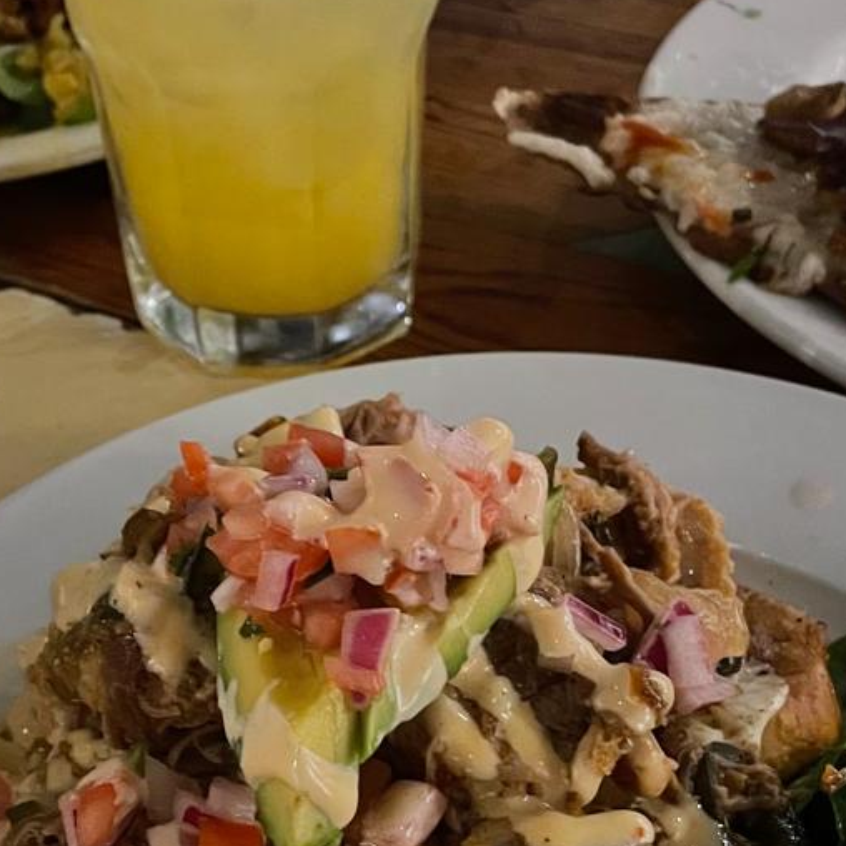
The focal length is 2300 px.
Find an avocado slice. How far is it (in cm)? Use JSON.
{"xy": [332, 713], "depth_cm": 28.6}
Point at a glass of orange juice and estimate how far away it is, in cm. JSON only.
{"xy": [268, 29], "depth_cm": 40.3}
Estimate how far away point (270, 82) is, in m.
0.410
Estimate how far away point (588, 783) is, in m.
0.301
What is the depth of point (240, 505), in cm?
29.3
